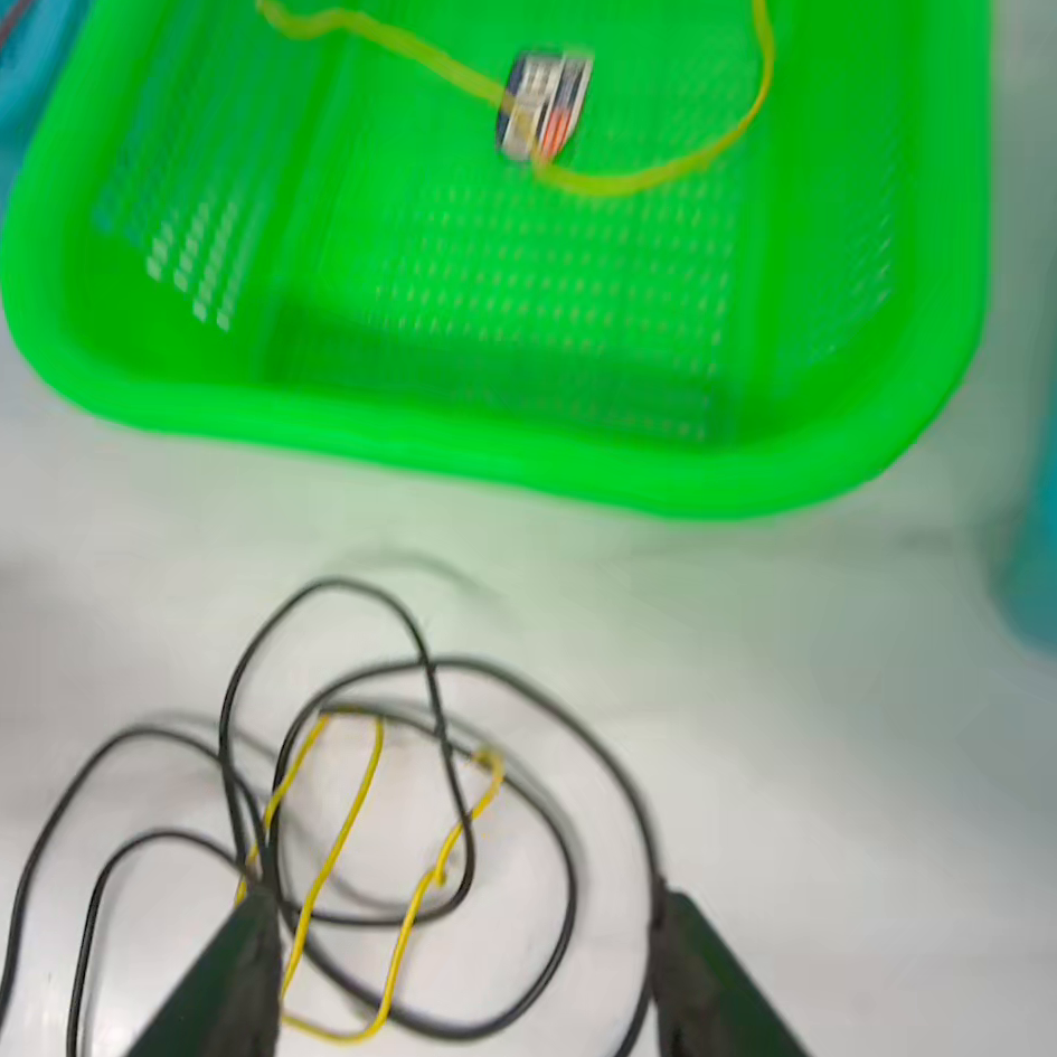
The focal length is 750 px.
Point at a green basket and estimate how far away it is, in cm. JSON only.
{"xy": [290, 264], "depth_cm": 31.4}
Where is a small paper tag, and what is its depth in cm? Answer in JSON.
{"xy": [550, 78], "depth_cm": 32.2}
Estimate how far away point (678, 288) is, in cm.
28.6
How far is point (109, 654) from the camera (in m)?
0.284
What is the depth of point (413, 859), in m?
0.245
